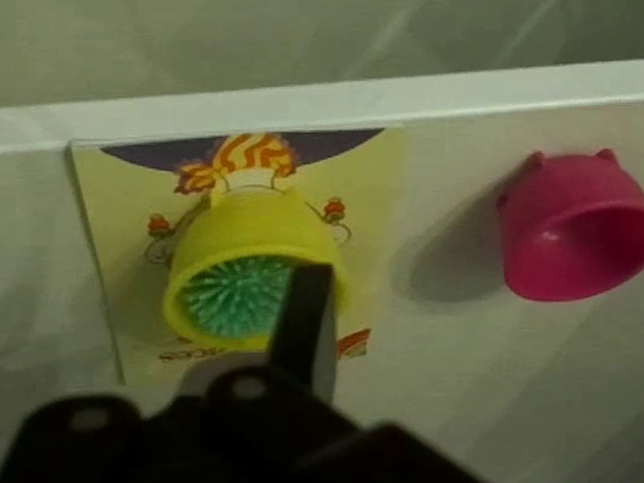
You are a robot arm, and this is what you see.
(1) Tell me the distance from the viewpoint to the point at column 11, row 331. Answer in m.
Solution: 0.345
(2) Compute the norm of the vector from the point at column 315, row 464 to the point at column 518, row 464. Answer in m.
Solution: 0.478
(3) For this image, determine the depth of the point at column 315, row 464. Answer in m.
Solution: 0.095
(4) What's the 3D distance the point at column 171, row 196 to the point at column 597, row 39? Answer in m.
Solution: 0.464
(5) How far is the point at column 66, row 427 to the point at column 294, row 23? Answer in m.
Solution: 0.524
(6) If I'm looking through this camera, how far away is the point at column 518, row 464? Answer in m.
Solution: 0.544
(7) How far is the point at column 597, row 39 from where the picture was taken? Answer in m.
Solution: 0.655
(8) Check whether the distance from the camera to the point at column 66, row 427 exceeds 0.2 m. Yes or no?
Solution: no
